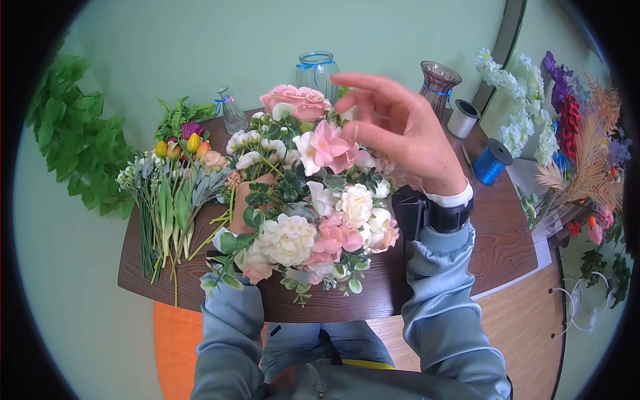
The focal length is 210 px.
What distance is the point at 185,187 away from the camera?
0.402 meters

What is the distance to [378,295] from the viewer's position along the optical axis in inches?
13.04

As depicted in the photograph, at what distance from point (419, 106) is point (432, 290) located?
0.232 metres

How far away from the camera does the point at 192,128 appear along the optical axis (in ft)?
1.378

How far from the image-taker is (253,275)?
6.71 inches

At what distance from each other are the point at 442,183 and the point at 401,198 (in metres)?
0.049

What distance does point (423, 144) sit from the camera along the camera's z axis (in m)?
0.156

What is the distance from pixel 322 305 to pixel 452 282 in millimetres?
213

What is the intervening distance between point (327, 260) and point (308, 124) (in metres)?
0.130

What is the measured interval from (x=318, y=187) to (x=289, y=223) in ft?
0.162

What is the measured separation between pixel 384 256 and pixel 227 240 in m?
0.281

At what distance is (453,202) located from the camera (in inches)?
7.25

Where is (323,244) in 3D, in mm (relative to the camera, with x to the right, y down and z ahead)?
(-2, 33, 171)

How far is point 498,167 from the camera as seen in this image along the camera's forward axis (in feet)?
1.250

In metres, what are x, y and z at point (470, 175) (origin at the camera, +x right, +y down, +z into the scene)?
(0.383, -0.081, 0.445)

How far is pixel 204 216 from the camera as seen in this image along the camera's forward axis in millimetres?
401

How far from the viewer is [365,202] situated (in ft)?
0.599

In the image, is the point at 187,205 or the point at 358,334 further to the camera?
the point at 358,334

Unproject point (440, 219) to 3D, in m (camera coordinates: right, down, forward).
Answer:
(0.128, 0.015, 0.204)
